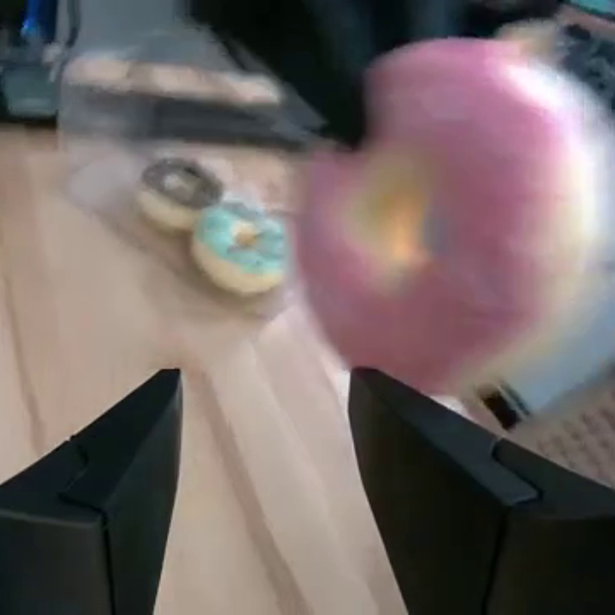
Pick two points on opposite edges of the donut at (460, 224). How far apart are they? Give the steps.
True size: about 6.0 cm
Edge pixels: (357, 152), (582, 301)
Size in pixels = sqrt((582 - 357)^2 + (301 - 152)^2) = 270 px
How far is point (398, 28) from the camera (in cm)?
16.0
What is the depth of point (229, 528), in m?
0.318
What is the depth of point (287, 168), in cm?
64.1
